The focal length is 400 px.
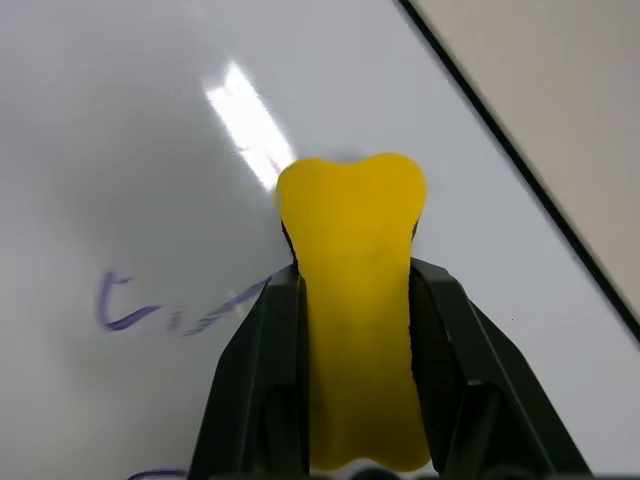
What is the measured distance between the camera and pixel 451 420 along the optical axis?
6.6 cm

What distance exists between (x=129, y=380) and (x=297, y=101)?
8.6cm

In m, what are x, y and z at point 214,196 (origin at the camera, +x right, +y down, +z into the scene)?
(-0.027, -0.012, 0.106)

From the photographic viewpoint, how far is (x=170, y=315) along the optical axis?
0.339 ft

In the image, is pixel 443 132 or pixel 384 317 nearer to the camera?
pixel 384 317

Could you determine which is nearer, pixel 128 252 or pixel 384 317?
pixel 384 317

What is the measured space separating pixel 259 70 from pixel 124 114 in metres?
0.038

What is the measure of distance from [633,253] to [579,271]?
0.76 inches

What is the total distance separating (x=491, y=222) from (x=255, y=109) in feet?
0.239

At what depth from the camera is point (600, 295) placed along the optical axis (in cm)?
11.5

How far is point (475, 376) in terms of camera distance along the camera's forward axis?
0.202ft

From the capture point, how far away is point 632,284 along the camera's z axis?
0.380ft

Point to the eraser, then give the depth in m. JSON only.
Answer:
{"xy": [350, 301], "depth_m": 0.083}

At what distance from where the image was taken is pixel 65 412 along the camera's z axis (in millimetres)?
99

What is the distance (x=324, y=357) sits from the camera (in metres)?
0.082

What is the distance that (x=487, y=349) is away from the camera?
0.066 m

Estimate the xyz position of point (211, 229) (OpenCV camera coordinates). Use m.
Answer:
(-0.028, -0.003, 0.105)
